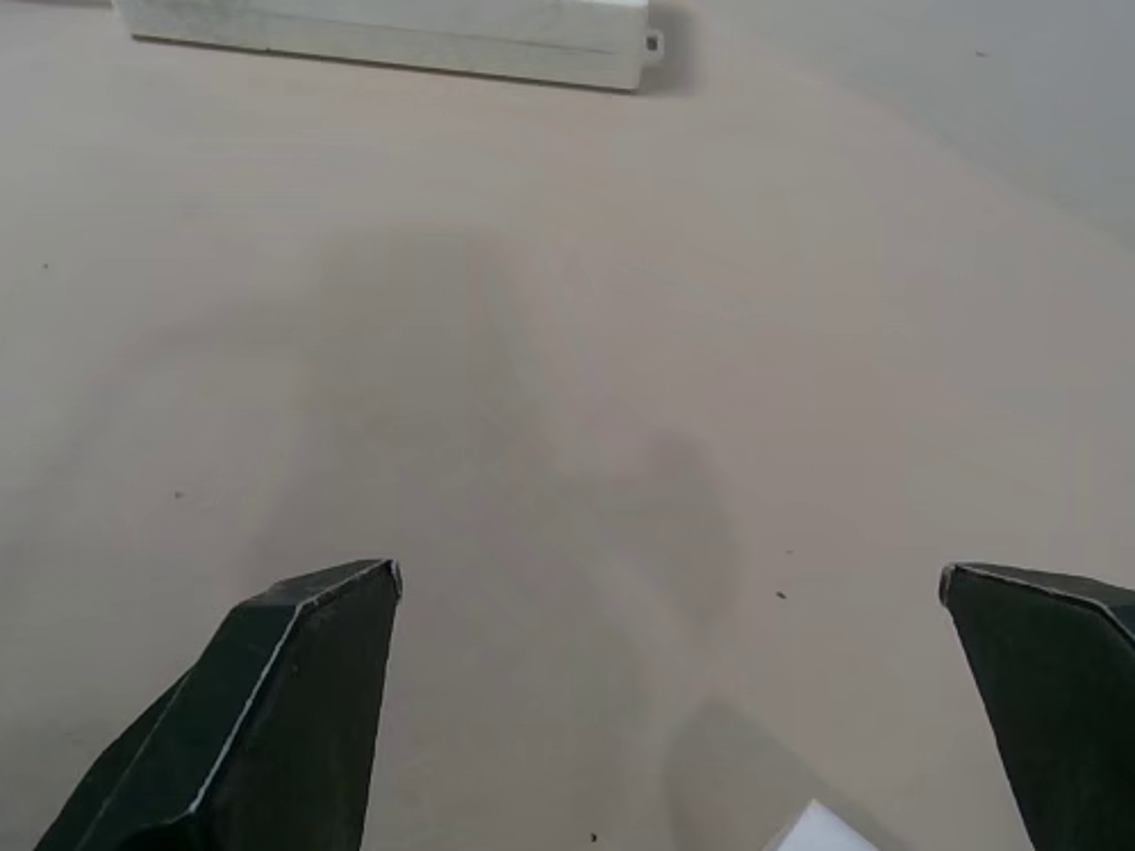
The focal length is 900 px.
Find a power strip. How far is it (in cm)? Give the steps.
Position in the image: (558, 17)
Edge pixels: (123, 19), (647, 19)
Span in the image = 647 - 123 = 524 px
True span ≈ 16.4 cm
Depth = focal length × true span / span in the image = 900 × 16.4 / 524 = 28.2 cm
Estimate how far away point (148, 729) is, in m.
0.064
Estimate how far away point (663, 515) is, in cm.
21.1
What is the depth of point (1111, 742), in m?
0.073
